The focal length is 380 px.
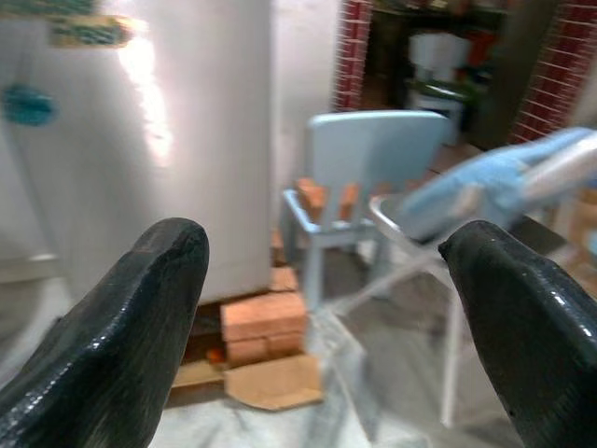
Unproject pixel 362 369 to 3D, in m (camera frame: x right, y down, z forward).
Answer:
(0.179, 0.412, 1.042)

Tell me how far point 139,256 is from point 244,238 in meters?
0.834

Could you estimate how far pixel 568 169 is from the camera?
1.941ft

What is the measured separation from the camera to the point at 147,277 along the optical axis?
0.069m

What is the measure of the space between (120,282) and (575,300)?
0.257 ft

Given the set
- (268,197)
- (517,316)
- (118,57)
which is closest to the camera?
(517,316)

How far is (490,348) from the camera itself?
8.3 cm

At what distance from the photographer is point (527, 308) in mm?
70

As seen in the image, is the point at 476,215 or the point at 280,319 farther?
the point at 280,319

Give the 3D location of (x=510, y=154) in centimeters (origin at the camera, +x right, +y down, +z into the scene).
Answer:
(38.8, -11.7, 68.8)

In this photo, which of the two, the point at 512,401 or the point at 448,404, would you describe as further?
the point at 448,404

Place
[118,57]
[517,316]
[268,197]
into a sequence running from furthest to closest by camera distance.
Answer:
1. [268,197]
2. [118,57]
3. [517,316]

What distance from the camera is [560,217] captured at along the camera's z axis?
37.61 inches

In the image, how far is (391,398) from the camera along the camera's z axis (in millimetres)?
973

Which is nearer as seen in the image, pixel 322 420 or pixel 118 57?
pixel 118 57

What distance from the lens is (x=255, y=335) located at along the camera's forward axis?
37.52 inches

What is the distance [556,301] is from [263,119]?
2.529 ft

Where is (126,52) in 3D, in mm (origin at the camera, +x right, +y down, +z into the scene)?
(-282, -274, 628)

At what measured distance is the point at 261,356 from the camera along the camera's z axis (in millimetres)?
987

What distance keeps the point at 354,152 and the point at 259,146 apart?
25.5 cm

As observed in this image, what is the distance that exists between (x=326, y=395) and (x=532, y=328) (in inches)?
39.59

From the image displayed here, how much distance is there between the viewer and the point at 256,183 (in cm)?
85.3
